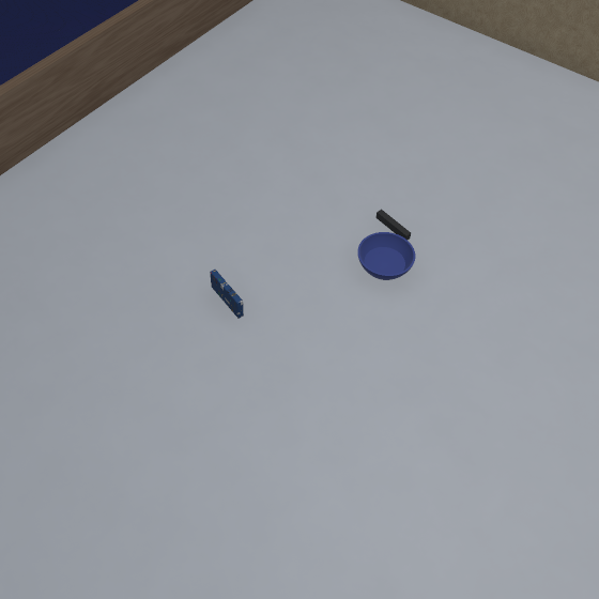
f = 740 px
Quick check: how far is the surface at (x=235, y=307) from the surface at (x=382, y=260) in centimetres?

24.3

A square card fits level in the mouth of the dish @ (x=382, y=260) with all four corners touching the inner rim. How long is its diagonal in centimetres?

8.1

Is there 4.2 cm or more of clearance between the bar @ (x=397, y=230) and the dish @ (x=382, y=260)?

No

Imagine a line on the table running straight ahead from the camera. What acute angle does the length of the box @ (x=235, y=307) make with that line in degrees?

39

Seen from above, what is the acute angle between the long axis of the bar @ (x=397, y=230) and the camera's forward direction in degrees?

43

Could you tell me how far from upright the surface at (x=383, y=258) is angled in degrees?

90

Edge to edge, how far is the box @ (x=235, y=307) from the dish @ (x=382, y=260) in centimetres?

19.0

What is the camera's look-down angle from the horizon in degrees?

53

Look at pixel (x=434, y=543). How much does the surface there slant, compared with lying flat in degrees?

0

